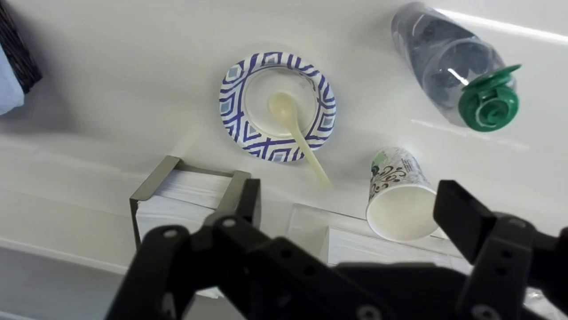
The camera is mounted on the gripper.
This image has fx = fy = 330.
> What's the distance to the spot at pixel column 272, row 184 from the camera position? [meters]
0.523 m
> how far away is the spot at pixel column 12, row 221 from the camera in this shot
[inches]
25.6 in
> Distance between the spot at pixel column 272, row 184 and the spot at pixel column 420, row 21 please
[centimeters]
31.0 cm
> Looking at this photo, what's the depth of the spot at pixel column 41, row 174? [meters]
0.599 m
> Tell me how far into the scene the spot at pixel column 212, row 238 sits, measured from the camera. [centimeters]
11.2 cm
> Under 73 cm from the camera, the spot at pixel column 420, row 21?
yep
